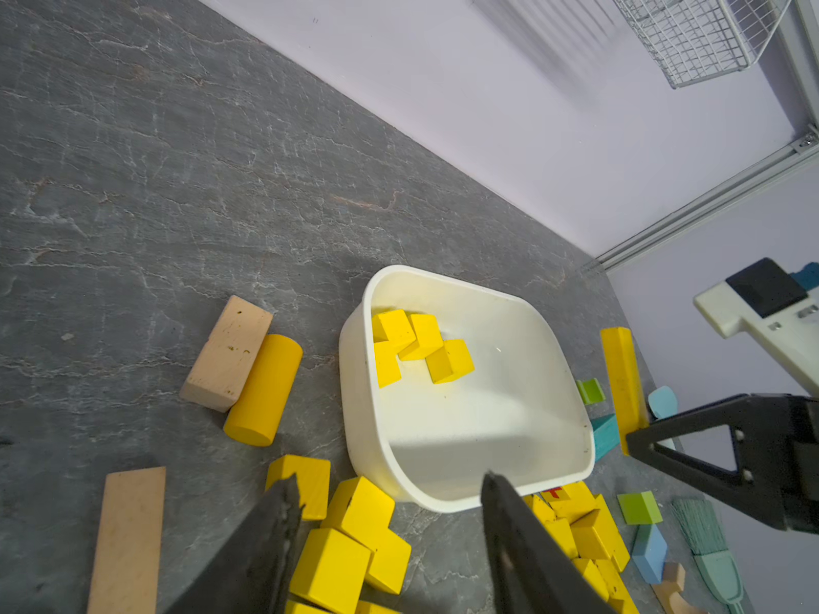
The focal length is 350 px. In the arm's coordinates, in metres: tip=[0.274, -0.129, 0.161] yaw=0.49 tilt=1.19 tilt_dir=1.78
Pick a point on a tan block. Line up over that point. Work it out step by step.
Tan block: at (228, 353)
Where the gripper would land: (230, 535)
Gap right in the picture ≈ -0.030 m
Gap up in the picture ≈ 0.083 m
Picture right, in the arm's axes = (cos(yaw), sin(yaw)) = (cos(0.49), sin(0.49)) = (0.882, 0.471)
Picture up, in the arm's axes = (-sin(yaw), cos(yaw)) = (-0.471, 0.882)
Move = gap right × picture right + gap up × picture up = -0.030 × (0.882, 0.471) + 0.083 × (-0.471, 0.882) = (-0.066, 0.059) m
New position = tip + move = (0.274, -0.129) + (-0.066, 0.059) = (0.208, -0.070) m
Length of the move = √((-0.066)² + 0.059²) = 0.089 m
Already lined up (within 0.02 m)? 0.089 ≥ 0.02, so no
